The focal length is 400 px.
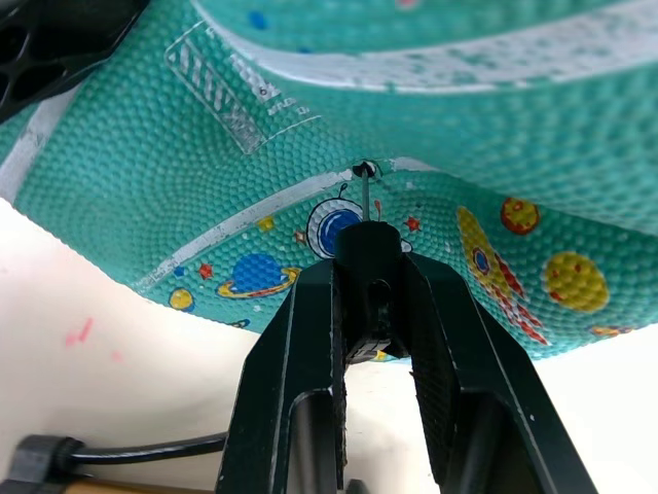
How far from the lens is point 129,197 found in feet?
0.37

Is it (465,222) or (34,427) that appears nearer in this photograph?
(465,222)

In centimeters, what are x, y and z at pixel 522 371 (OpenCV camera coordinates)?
(3.0, 2.0, 6.3)

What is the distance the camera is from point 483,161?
6.3cm

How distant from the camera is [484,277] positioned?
0.10 m

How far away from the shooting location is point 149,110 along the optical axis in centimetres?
9.8

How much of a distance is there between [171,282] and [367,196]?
0.229ft

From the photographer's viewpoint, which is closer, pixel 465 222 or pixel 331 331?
pixel 331 331

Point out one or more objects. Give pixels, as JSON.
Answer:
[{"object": "needle", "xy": [365, 193]}]

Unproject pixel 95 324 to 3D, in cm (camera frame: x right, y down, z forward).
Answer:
(-12.7, 4.4, 21.3)

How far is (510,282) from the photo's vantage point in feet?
0.30

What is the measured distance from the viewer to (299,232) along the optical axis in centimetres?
12.5

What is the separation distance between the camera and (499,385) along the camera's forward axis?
0.06 meters

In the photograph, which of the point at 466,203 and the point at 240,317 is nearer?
the point at 466,203

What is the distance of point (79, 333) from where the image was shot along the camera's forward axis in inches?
8.46

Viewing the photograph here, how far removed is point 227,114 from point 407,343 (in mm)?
73

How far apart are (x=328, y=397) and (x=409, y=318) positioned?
35mm

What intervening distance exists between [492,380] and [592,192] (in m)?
0.03
